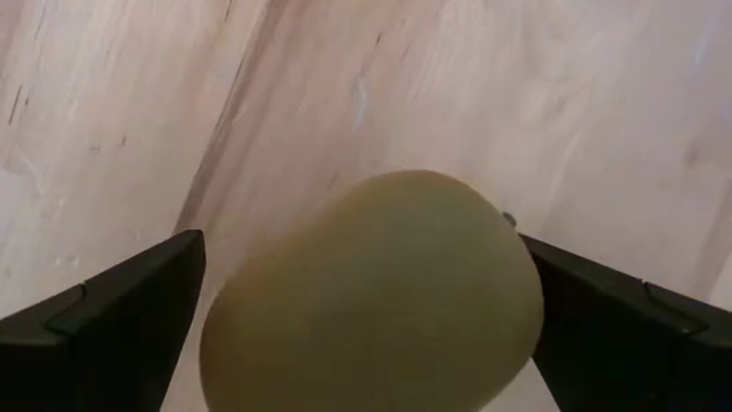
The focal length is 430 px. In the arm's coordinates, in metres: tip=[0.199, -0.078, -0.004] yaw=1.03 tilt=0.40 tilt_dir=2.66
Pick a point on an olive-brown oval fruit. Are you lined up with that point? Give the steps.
Olive-brown oval fruit: pixel (378, 314)
Spot straight below the gripper: (352, 253)
Gap right in the picture: about 0.002 m
Gap up in the picture: about -0.008 m
Picture right, in the arm's axes = (cos(yaw), sin(yaw)) = (cos(1.03), sin(1.03)) = (0.515, 0.857)
Picture up, in the arm's axes = (-sin(yaw), cos(yaw)) = (-0.857, 0.515)
Move = gap right * picture right + gap up * picture up = 0.002 * (0.515, 0.857) + (-0.008) * (-0.857, 0.515) = (0.008, -0.002) m
Goal = tip + move = (0.199, -0.078) + (0.008, -0.002) = (0.207, -0.080) m
Length of the move = sqrt(0.008^2 + (-0.002)^2) = 0.008 m
Lined up (within 0.02 m)? 0.008 < 0.02, so yes
